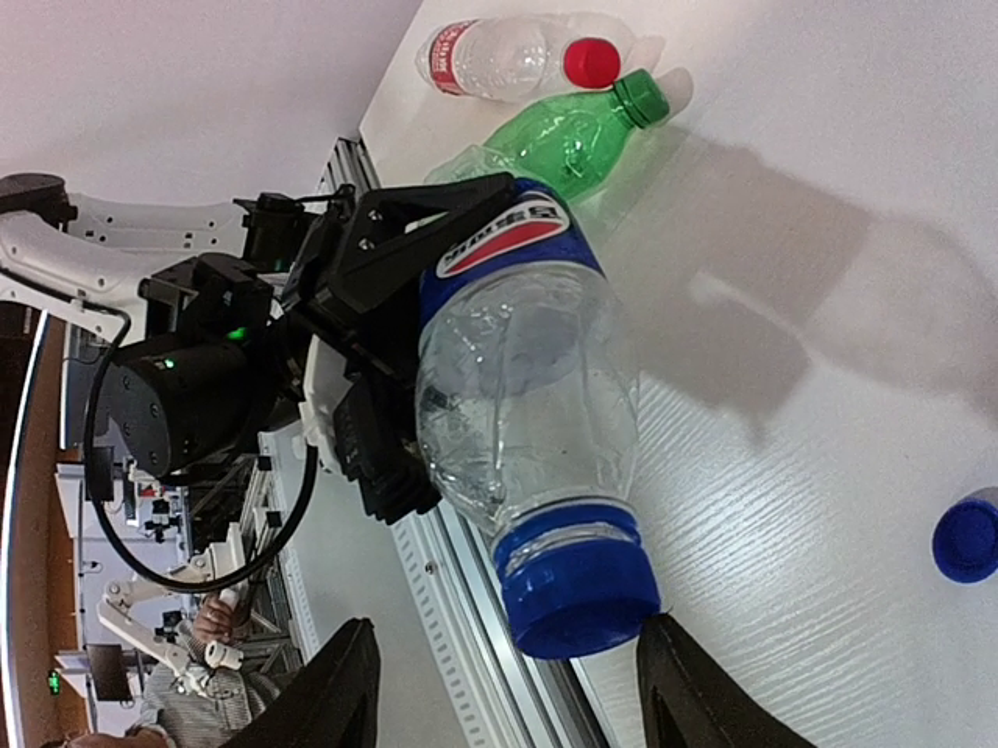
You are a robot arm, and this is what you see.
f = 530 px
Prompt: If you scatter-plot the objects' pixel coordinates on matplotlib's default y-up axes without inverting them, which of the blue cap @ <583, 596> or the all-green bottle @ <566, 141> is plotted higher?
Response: the blue cap

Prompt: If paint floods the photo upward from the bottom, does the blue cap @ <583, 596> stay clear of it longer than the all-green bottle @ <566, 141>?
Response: no

